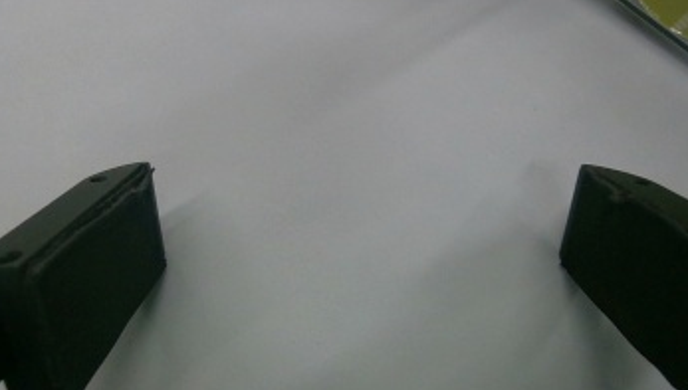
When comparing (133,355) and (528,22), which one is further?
(528,22)

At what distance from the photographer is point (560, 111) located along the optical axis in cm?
11.6

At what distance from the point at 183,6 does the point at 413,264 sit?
0.330 feet

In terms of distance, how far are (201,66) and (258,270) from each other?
6.0cm

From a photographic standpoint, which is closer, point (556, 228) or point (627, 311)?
point (627, 311)

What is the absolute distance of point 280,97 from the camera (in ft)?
0.379

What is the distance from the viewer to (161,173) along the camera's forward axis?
107 millimetres

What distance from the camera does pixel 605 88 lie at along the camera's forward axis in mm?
120

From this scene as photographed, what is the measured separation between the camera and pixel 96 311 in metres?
0.066

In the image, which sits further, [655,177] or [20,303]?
[655,177]

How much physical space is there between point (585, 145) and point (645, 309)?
5.7 centimetres

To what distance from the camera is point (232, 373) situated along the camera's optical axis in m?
0.090

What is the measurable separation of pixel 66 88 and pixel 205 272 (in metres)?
0.067

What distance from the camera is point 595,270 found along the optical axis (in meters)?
0.079

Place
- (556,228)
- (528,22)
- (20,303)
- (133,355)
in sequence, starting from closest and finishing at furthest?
(20,303) → (133,355) → (556,228) → (528,22)

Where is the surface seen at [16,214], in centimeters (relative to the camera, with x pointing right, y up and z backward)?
(-7.8, -0.5, -10.0)

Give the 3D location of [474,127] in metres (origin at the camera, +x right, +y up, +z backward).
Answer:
(0.034, 0.018, -0.114)

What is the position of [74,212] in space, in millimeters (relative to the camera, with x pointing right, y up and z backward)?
(-42, -3, -65)

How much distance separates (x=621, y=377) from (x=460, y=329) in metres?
0.030

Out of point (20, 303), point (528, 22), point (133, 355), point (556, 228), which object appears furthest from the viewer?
point (528, 22)

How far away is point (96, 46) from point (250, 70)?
4.6 centimetres

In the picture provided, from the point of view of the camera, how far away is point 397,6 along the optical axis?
5.07 inches

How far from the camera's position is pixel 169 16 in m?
0.125
